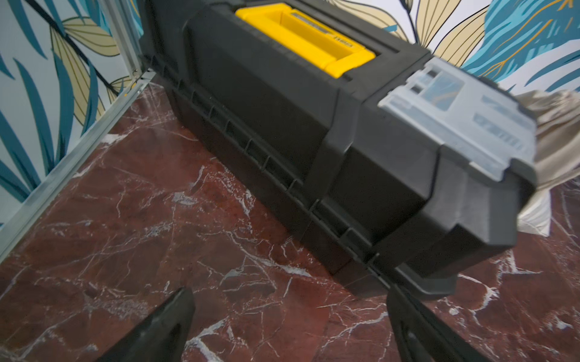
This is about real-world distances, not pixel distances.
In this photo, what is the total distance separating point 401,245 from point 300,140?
9.6cm

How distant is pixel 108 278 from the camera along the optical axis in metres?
0.206

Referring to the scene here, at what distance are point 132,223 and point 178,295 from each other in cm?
21.0

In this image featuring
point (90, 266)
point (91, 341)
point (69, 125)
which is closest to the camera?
point (91, 341)

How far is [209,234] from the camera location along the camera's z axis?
0.249 meters

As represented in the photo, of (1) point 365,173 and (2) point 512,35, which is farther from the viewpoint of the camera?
(2) point 512,35

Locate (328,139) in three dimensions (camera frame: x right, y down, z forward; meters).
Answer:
(0.026, -0.025, 0.134)

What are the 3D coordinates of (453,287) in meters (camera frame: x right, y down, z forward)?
(0.114, 0.070, 0.142)

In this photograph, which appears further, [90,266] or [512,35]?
[512,35]

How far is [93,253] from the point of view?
0.217 meters

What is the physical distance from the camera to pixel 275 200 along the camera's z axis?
0.239 metres

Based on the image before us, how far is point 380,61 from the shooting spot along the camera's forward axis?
177mm

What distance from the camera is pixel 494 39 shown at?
41.3cm

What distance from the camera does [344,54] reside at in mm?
187

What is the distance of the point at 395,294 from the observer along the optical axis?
88 millimetres

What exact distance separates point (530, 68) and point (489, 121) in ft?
1.767

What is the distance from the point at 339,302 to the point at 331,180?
158 mm

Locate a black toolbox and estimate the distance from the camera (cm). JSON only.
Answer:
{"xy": [314, 125], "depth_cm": 14.1}
